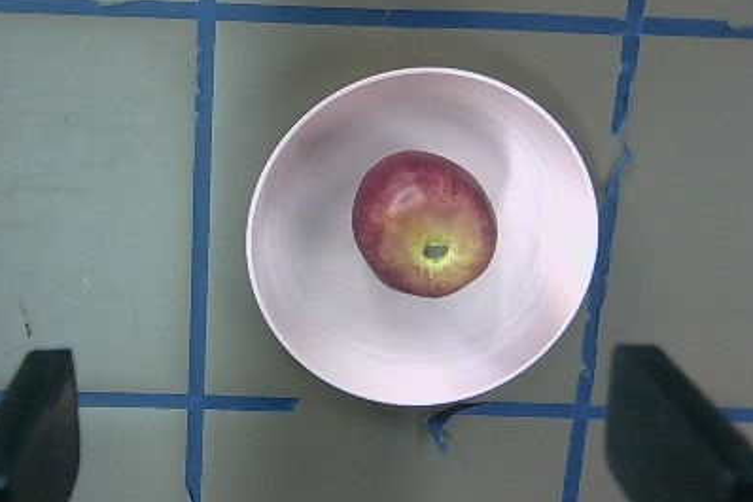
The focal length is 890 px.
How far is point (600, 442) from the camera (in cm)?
54.9
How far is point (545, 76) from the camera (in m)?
0.50
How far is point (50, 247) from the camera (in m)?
0.51
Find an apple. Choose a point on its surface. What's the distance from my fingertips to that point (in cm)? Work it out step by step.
Where the fingertips would meet: pixel (340, 369), depth ≈ 15.9 cm
Apple: pixel (424, 226), depth ≈ 43.7 cm
Forward = object depth - fingertip depth = 43.7 - 15.9 = 27.8 cm
Right of the fingertips ≈ 6.2 cm
Down from the fingertips ≈ -0.3 cm
Straight-line distance = √(forward² + right² + down²) = √(27.8² + 6.2² + (-0.3)²) = 28.5 cm
